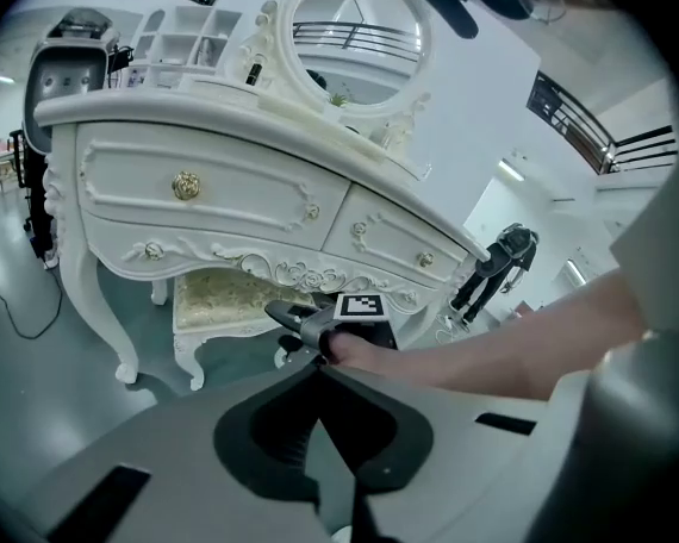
[INFO] depth of the dressing table at pixel 242,199 (centimetres): 19.1
[INFO] depth of the stool at pixel 230,299 (centimetres): 33.8
[INFO] the spot at pixel 342,183/the spot at pixel 303,132 closer to camera: spot at pixel 303,132
[INFO] viewer distance to the spot at pixel 438,135 (centimetres): 58.7
[INFO] the spot at pixel 212,295 z distance from camera (centimetres): 31.8
[INFO] distance the dressing table at pixel 242,199 to the stool at pixel 230,299 (centimetres): 23.7
[INFO] depth margin the spot at pixel 429,250 over the spot at pixel 421,210 (centimetres): 7.0
[INFO] the spot at pixel 260,249 observed depth (centimetres): 23.8
